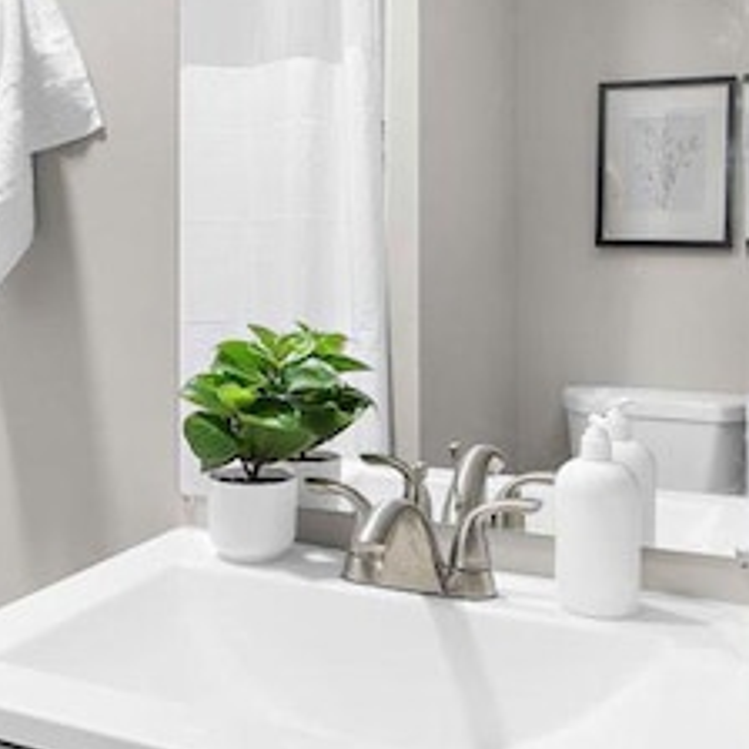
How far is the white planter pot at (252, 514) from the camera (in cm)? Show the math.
Endpoints: (242, 468), (242, 565)
Physical size ~ 10.9 cm
Size in pixels = 565 - 468 = 97 px
Focal length ~ 1120 px
Depth = focal length * physical size / size in pixels = 1120 * 10.9 / 97 = 125.9 cm
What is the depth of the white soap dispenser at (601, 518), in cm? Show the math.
Endpoints: (591, 418), (601, 619)
Physical size ~ 19.1 cm
Size in pixels = sqrt((601 - 591)**2 + (619 - 418)**2) = 201 px
Depth = focal length * physical size / size in pixels = 1120 * 19.1 / 201 = 106.4 cm
